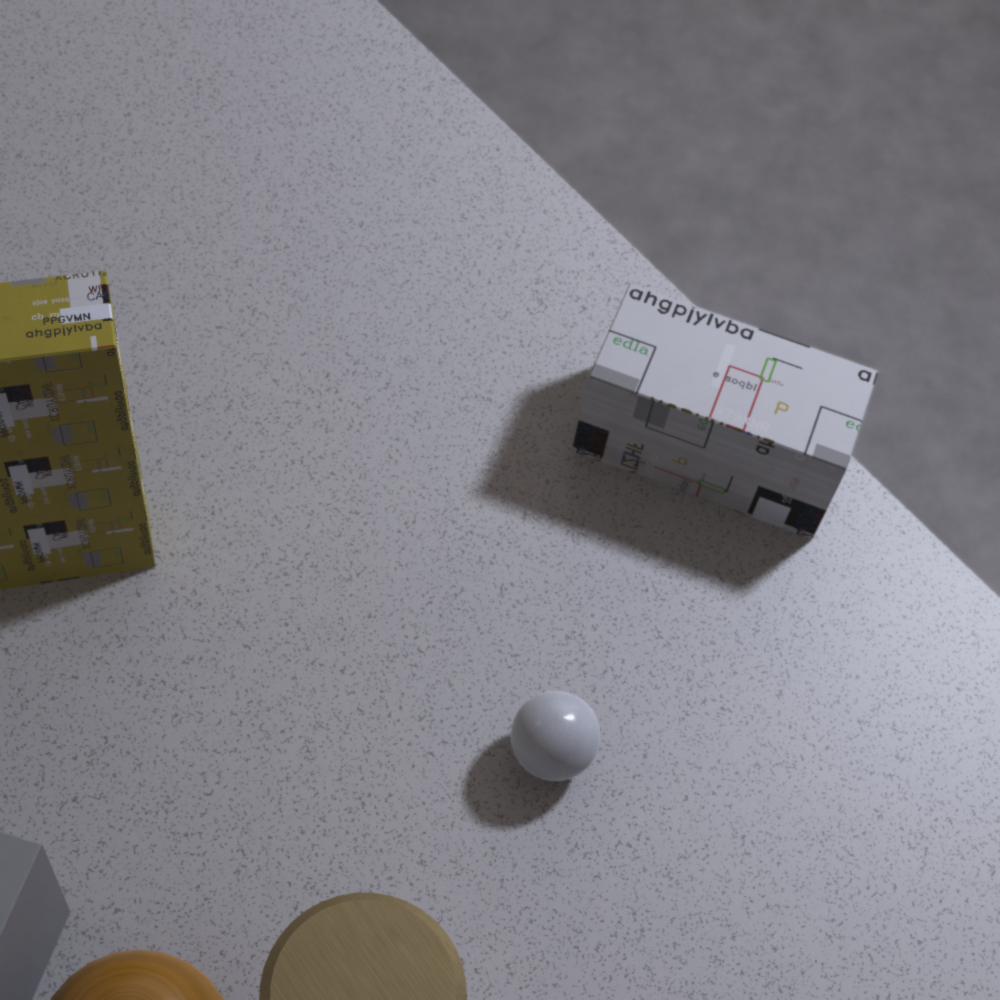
### Point (739, 317) vs the box near (723, 410), which is nearer the lens? Tell me briefly.
It looks like the box near (723, 410) is nearer.

### I'm wondering how far the ball near (555, 735) is from the box near (723, 410). Tell me briefly.
Roughly 17.6 cm.

### Which one is closer to the lens, point (133, 982) or point (868, 390), in this image? Tell me briefly.
The closer one is point (133, 982).

### Kindly provide the distance between point (675, 371) and point (26, 850). Tell me briefly.
36.5 cm or so.

### Which is closer: point (789, 440), point (214, 989)? Tell me briefly.
It's point (214, 989).

